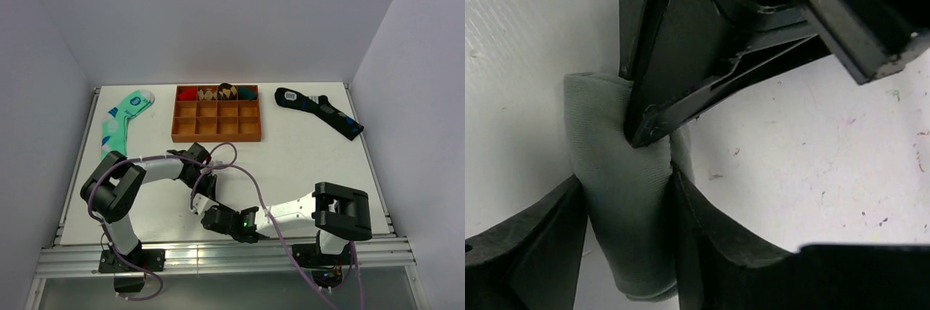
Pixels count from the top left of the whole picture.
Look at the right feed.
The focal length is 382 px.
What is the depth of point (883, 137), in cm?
19.7
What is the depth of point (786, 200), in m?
0.18
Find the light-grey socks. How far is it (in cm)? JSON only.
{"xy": [620, 183], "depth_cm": 13.4}
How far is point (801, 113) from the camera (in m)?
0.18
